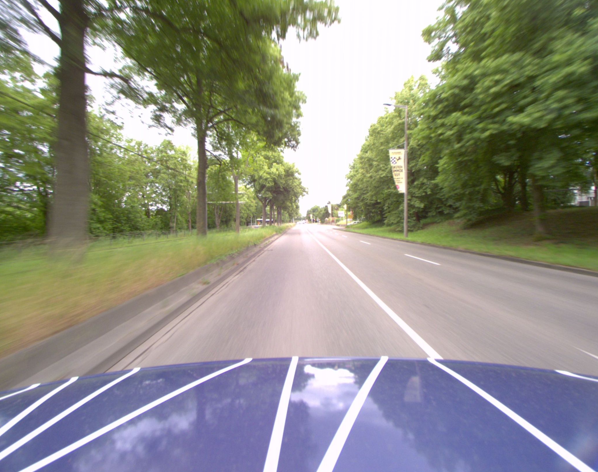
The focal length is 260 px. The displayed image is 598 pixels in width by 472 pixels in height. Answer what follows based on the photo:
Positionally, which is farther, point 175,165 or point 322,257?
point 175,165

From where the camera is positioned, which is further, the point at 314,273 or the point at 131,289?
the point at 314,273

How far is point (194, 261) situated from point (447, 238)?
58.8 feet

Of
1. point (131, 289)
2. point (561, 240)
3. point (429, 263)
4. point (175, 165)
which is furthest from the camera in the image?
point (175, 165)

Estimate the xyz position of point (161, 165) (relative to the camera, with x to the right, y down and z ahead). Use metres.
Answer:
(-19.94, -10.27, 37.59)

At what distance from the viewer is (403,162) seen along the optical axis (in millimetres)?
22054

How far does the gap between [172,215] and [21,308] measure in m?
36.9

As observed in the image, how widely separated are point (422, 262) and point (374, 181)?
18.9 meters

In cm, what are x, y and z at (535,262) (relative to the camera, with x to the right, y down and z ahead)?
(830, 93, 946)

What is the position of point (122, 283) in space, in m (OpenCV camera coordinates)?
(-2.79, 0.75, 4.16)

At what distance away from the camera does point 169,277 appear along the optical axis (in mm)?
6271

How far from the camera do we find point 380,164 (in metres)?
27.7

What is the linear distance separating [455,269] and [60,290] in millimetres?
10244

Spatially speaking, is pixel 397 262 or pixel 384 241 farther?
pixel 384 241

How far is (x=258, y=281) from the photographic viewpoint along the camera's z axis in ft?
25.3

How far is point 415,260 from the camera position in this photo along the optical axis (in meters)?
11.3

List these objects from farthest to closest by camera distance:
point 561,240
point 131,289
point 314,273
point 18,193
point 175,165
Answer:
point 175,165, point 18,193, point 561,240, point 314,273, point 131,289

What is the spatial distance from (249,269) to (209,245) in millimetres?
1731

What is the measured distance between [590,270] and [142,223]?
113 feet

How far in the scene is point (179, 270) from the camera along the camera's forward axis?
6.23 m

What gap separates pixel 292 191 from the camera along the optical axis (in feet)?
111

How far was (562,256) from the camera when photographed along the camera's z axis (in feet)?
32.7

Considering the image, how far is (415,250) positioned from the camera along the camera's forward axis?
1552cm
